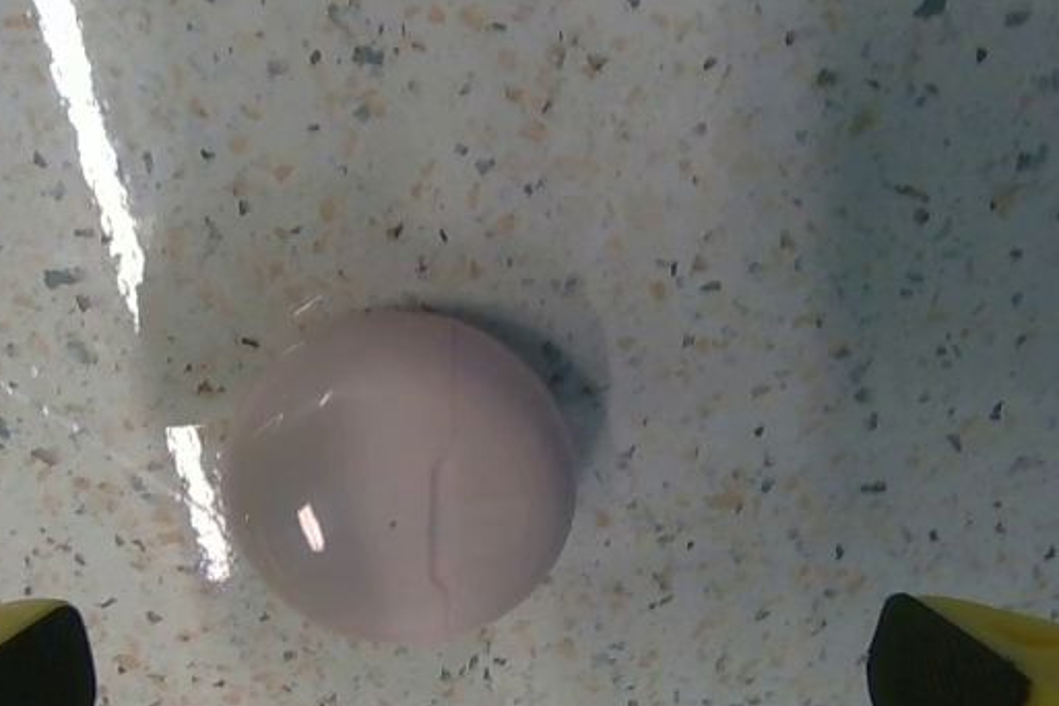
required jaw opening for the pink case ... 0.048 metres
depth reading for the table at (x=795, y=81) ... 0.108 metres
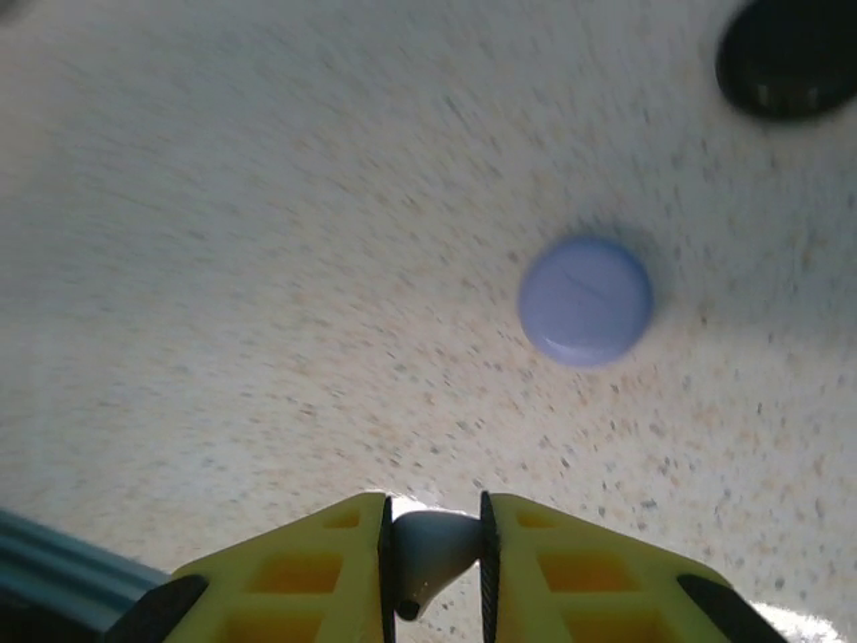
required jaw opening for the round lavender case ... 0.047 metres
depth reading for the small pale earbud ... 0.081 metres
